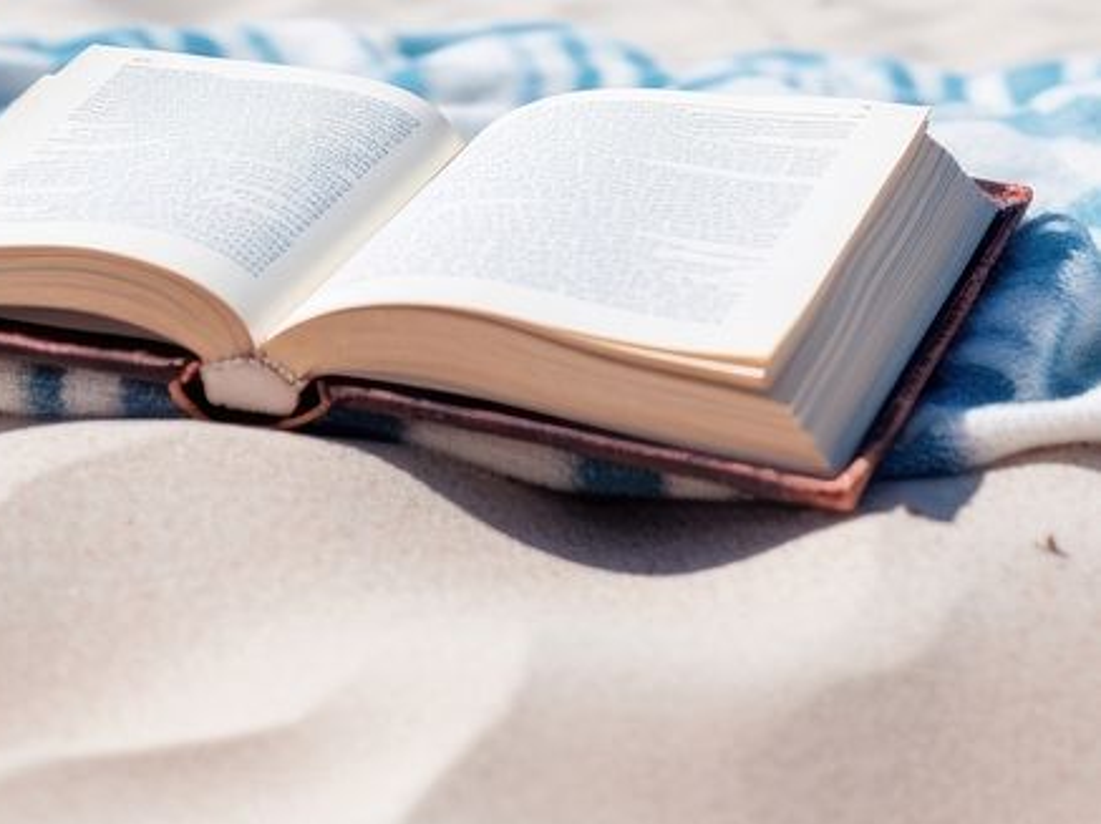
### Please tell me the depth of the open book as seen from the camera. (Unit: centimetres)
80.1 cm.

### what depth is the book page at x=641, y=217 at
(Unit: centimetres)
Estimated at 81.7 cm.

